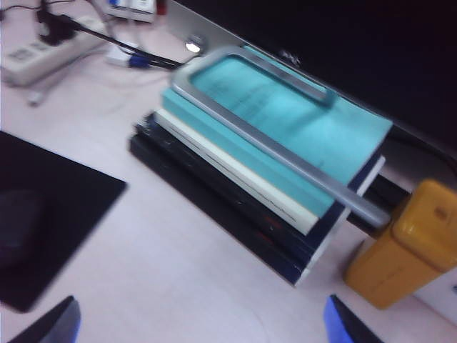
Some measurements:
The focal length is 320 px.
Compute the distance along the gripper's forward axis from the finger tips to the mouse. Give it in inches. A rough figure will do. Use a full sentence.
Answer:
The approach depth from the fingertips to the mouse is about 7 inches.
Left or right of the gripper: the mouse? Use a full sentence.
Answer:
Relative to the gripper, the mouse is on the left.
